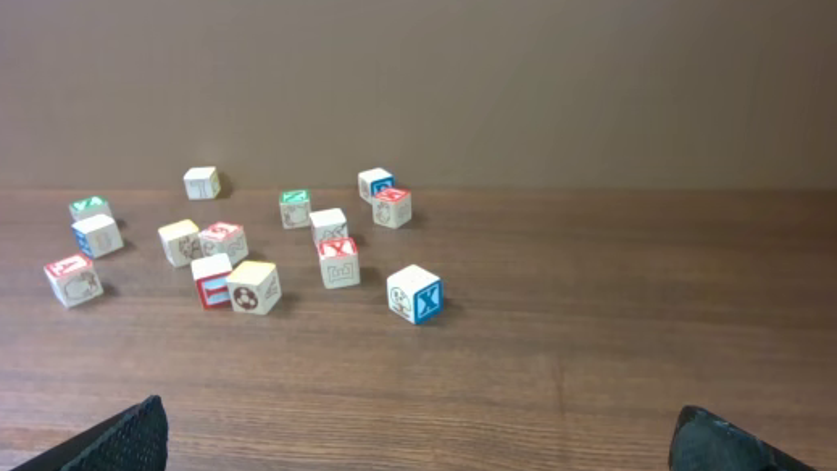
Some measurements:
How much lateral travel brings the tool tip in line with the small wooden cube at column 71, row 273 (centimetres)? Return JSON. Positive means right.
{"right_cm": -29.4}
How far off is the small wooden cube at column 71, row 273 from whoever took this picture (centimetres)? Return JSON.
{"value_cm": 43.6}
